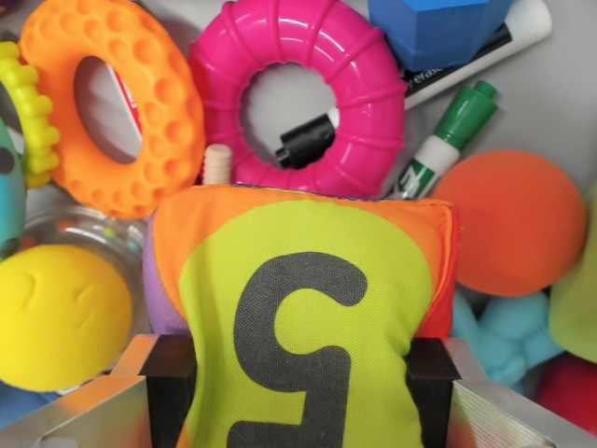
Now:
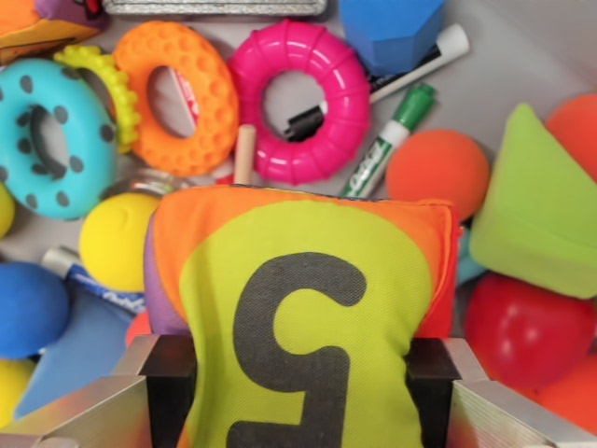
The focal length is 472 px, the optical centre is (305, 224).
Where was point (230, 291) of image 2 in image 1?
moved
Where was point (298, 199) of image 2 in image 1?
moved
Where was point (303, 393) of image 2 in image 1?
moved
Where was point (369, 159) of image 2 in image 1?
[400, 192]
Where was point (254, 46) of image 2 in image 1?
[228, 25]
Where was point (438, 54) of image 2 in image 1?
[508, 39]
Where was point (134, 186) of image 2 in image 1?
[64, 230]
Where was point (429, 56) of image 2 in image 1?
[494, 41]
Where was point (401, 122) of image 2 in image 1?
[447, 138]
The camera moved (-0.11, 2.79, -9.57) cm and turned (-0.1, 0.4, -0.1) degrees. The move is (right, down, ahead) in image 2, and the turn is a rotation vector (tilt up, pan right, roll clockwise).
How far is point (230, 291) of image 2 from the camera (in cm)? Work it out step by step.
Match in image 1: it moved, so can't triangulate
Depth ≈ 10.8 cm
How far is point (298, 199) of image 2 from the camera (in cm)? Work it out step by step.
Match in image 1: it moved, so can't triangulate
Depth ≈ 11.3 cm
